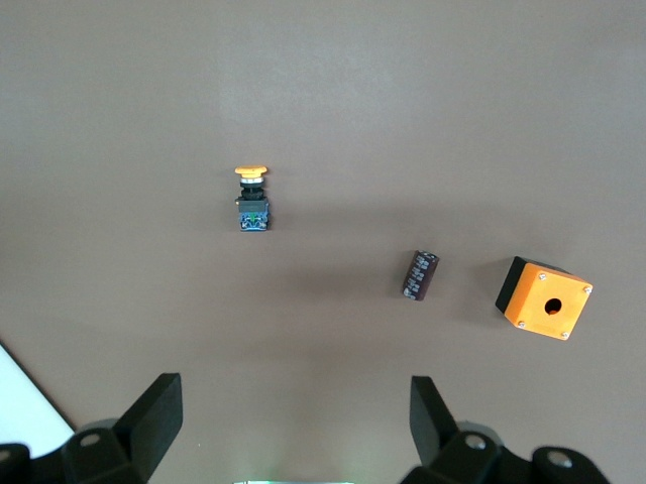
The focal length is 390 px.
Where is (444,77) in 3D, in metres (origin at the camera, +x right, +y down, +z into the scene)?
(0.142, -0.198, 0.462)

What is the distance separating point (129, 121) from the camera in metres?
0.482

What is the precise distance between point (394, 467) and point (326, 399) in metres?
0.169

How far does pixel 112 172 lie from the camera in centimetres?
50.0

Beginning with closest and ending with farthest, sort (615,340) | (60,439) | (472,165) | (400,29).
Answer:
(400,29)
(472,165)
(615,340)
(60,439)

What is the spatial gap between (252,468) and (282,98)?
22.39 inches

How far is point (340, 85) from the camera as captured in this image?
46.7 centimetres

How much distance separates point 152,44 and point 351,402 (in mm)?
552

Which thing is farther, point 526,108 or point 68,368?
point 68,368

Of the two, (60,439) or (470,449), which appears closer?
(470,449)

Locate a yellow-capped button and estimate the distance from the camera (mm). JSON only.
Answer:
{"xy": [253, 197], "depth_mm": 483}

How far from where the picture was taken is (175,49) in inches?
18.06

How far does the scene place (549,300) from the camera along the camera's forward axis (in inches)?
19.20

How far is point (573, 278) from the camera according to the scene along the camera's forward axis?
1.544 feet

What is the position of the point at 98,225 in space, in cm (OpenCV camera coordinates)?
(-30.5, -2.4, 52.0)

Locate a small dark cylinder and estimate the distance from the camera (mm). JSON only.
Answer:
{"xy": [421, 273], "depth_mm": 503}

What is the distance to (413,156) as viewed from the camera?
48.8cm

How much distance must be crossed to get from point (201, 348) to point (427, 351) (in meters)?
0.329

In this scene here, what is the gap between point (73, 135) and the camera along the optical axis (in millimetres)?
488
